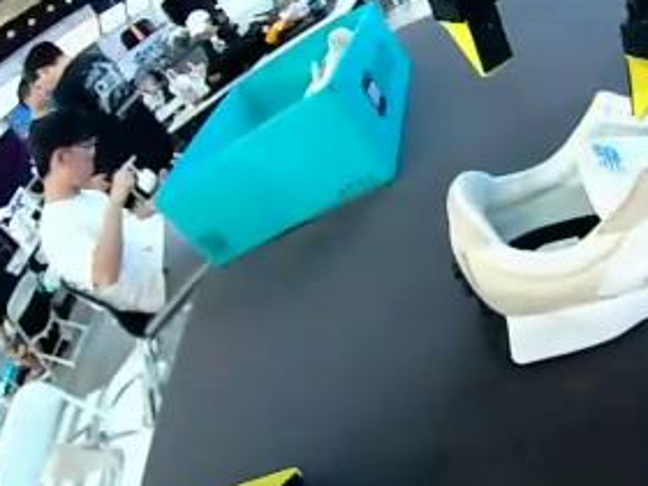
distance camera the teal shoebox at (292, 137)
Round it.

approximately 54 cm

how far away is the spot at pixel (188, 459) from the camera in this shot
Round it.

approximately 46 cm

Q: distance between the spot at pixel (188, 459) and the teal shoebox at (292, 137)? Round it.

approximately 36 cm

